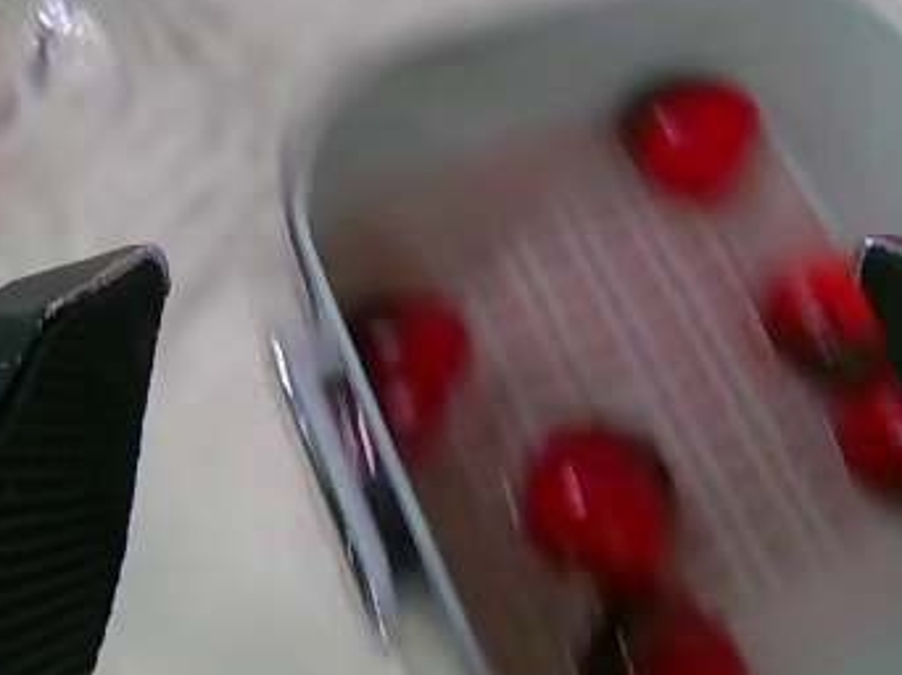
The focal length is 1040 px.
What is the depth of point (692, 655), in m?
0.20
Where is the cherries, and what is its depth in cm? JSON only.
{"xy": [602, 497], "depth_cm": 20.3}
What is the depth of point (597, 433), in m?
0.21
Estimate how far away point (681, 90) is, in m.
0.25
